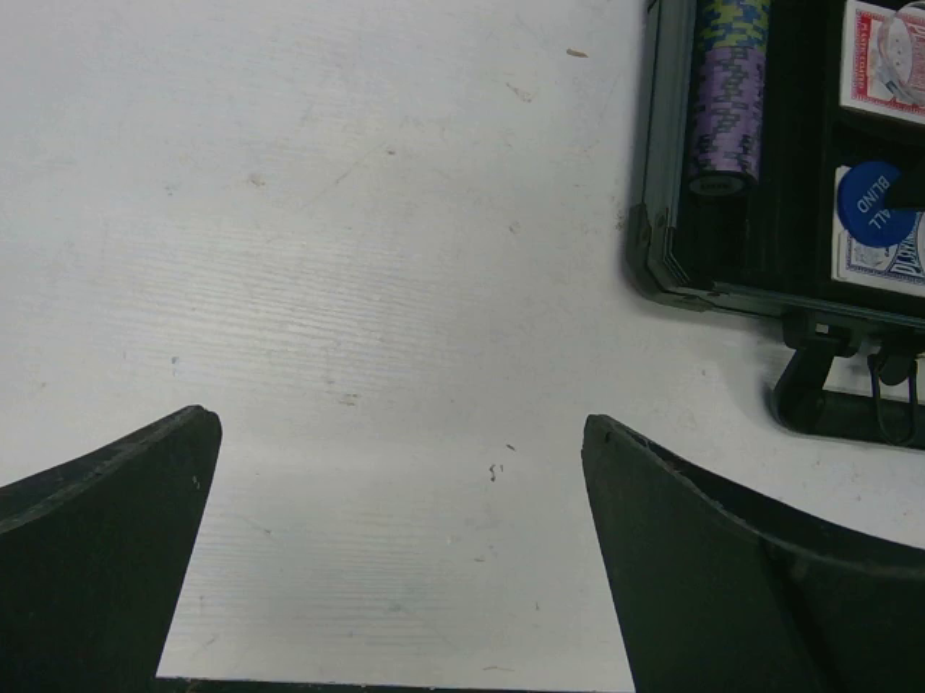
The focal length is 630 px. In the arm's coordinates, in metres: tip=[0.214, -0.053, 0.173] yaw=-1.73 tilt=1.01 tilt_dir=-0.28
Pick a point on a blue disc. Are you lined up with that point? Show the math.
Blue disc: at (879, 227)
Spot straight below the gripper: (350, 424)
Error right in the picture ~ 0.284 m
Error up in the picture ~ 0.109 m
Picture right, in the arm's axes = (cos(yaw), sin(yaw)) = (cos(-1.73), sin(-1.73)) = (-0.159, -0.987)
Picture up, in the arm's axes = (-sin(yaw), cos(yaw)) = (0.987, -0.159)
Move = error right * picture right + error up * picture up = 0.284 * (-0.159, -0.987) + 0.109 * (0.987, -0.159) = (0.062, -0.298) m
Target = tip + move = (0.214, -0.053) + (0.062, -0.298) = (0.276, -0.351) m
Length of the move = sqrt(0.062**2 + (-0.298)**2) = 0.304 m
Lined up (within 0.02 m)? 0.304 >= 0.02, so no
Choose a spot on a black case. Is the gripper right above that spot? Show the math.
Black case: at (730, 253)
Spot straight below the gripper: (350, 424)
Error right in the picture ~ 0.199 m
Error up in the picture ~ 0.093 m
Picture right, in the arm's axes = (cos(yaw), sin(yaw)) = (cos(-1.73), sin(-1.73)) = (-0.159, -0.987)
Picture up, in the arm's axes = (-sin(yaw), cos(yaw)) = (0.987, -0.159)
Move = error right * picture right + error up * picture up = 0.199 * (-0.159, -0.987) + 0.093 * (0.987, -0.159) = (0.060, -0.211) m
Target = tip + move = (0.214, -0.053) + (0.060, -0.211) = (0.274, -0.264) m
Length of the move = sqrt(0.060**2 + (-0.211)**2) = 0.219 m
Lined up (within 0.02 m)? 0.219 >= 0.02, so no
